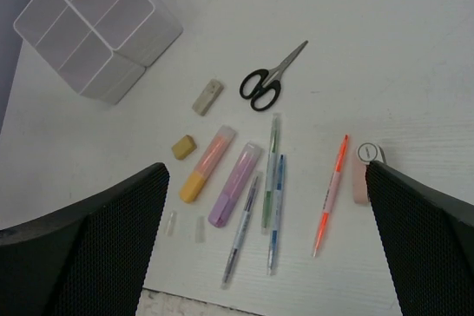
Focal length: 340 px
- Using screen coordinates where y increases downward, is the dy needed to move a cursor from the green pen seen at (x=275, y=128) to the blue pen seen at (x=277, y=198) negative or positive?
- positive
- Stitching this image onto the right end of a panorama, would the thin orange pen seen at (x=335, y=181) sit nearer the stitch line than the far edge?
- no
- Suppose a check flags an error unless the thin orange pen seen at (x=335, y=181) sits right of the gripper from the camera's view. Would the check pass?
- yes
